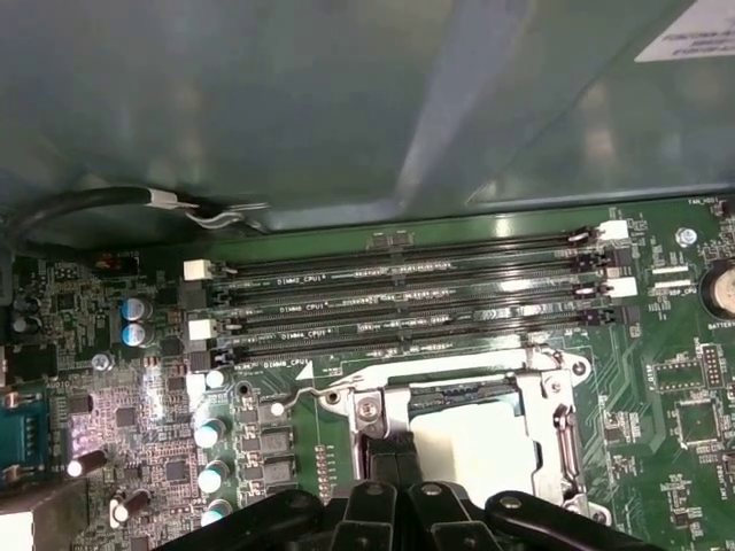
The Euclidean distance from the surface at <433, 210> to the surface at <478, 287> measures 1.3 inches.
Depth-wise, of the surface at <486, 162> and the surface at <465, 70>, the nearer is the surface at <465, 70>.
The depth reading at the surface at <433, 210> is 6.7 inches.
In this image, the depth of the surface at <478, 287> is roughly 6.8 inches.
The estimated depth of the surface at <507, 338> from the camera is 6.8 inches.
